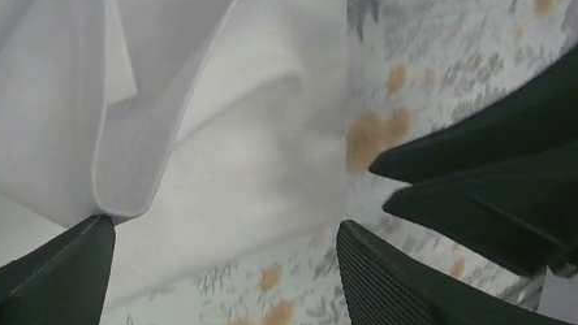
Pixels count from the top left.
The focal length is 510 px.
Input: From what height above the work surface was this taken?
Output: The lens's height over the work surface is 223 mm.
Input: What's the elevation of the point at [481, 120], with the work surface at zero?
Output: Measured up from the work surface, the point at [481, 120] is at 112 mm.
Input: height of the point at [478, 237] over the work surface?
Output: The point at [478, 237] is 126 mm above the work surface.
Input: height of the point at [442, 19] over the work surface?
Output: Measured up from the work surface, the point at [442, 19] is at 0 mm.
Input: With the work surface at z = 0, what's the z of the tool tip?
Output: The fingertips are 115 mm off the work surface.
